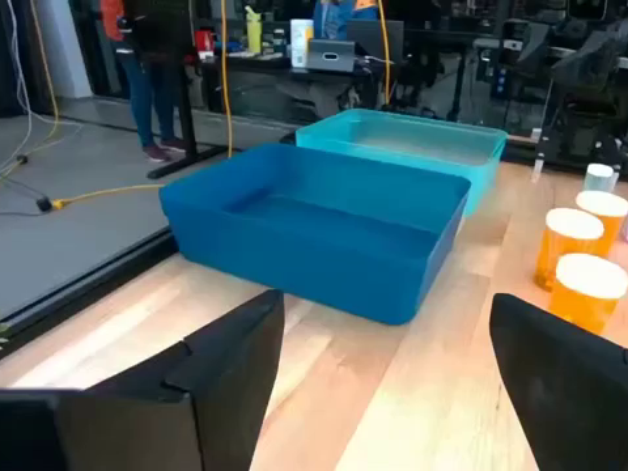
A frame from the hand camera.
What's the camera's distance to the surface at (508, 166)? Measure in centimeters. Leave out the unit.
65.7
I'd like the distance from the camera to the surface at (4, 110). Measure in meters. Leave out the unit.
3.678
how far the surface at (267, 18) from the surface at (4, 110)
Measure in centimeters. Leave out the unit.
259.4
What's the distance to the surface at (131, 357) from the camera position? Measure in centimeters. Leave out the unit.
30.6
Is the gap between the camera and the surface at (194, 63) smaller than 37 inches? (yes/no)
no
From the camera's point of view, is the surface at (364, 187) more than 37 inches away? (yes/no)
no
